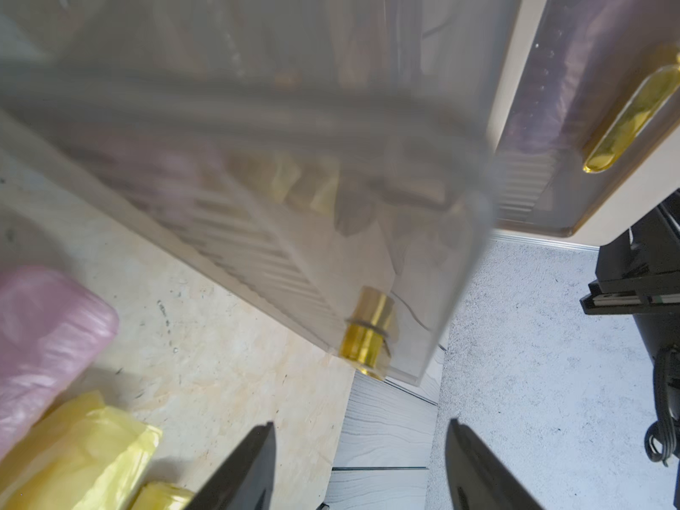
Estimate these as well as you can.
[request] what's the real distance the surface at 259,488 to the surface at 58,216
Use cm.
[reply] 11.8 centimeters
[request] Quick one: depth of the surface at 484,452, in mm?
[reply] 73 millimeters
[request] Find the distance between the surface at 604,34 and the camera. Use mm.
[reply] 100 millimeters
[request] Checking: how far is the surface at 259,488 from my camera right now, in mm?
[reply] 76 millimeters
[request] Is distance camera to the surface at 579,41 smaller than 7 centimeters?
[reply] nope
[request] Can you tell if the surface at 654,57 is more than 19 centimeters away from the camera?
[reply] nope
